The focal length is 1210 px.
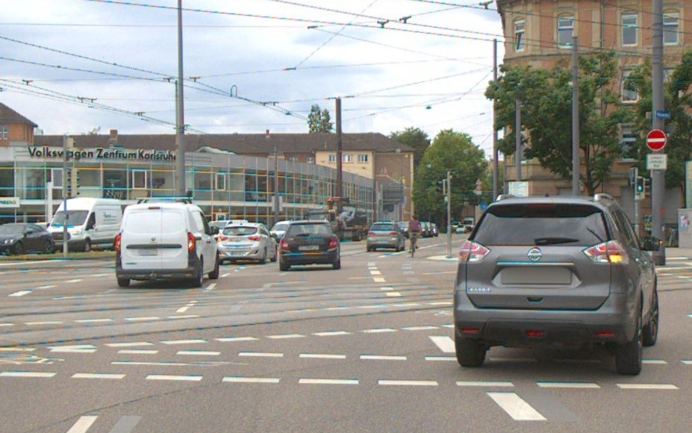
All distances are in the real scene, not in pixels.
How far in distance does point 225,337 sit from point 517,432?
20.8 ft

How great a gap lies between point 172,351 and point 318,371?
6.19 feet

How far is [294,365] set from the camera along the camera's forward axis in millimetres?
12084

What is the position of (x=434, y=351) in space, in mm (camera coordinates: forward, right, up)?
(13311, 984, -1428)

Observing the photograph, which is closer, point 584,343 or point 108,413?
point 108,413

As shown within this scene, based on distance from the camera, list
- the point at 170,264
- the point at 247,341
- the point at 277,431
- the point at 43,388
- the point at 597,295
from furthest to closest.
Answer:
the point at 170,264 → the point at 247,341 → the point at 597,295 → the point at 43,388 → the point at 277,431

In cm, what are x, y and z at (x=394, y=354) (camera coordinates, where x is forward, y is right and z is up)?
(1296, 52, -142)

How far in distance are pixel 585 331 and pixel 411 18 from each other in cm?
1597

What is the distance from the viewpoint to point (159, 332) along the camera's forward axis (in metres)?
14.7

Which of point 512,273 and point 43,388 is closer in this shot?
point 43,388

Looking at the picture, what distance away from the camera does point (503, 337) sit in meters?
11.1

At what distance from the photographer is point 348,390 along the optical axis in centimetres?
1041

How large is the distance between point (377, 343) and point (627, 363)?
3530mm

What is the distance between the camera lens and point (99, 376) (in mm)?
11022

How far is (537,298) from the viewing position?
11017 millimetres

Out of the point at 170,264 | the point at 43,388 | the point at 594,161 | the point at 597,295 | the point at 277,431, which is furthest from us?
the point at 594,161

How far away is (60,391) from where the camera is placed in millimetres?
10063

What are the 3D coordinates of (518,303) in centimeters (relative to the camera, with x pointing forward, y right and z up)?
(1103, 158, -76)

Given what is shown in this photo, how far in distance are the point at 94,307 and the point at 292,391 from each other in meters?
9.97

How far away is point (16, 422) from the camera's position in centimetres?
860

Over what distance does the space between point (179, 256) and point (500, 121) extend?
4657 cm

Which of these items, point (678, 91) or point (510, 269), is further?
point (678, 91)

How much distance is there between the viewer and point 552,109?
6728cm
